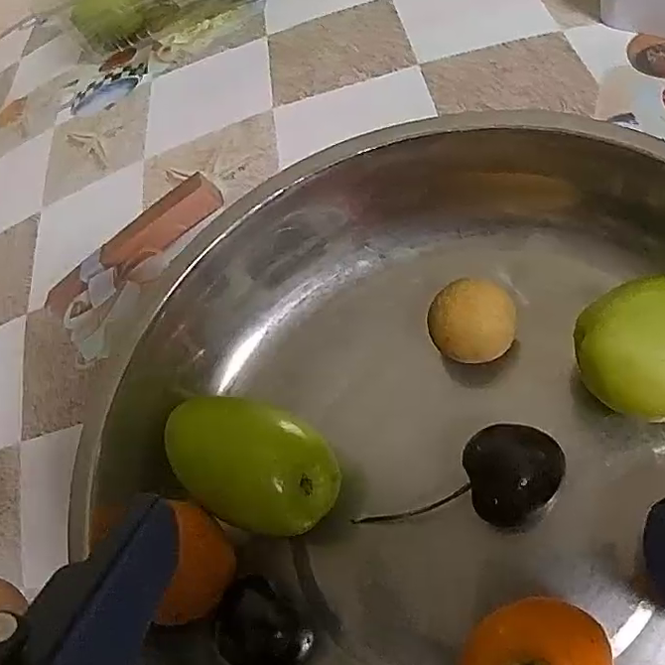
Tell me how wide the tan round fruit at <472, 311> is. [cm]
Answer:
2.5 cm
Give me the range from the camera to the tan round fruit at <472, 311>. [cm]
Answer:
17.1 cm
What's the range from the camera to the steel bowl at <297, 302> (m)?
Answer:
0.204 m
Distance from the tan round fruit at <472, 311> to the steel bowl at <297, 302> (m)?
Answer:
0.065 m
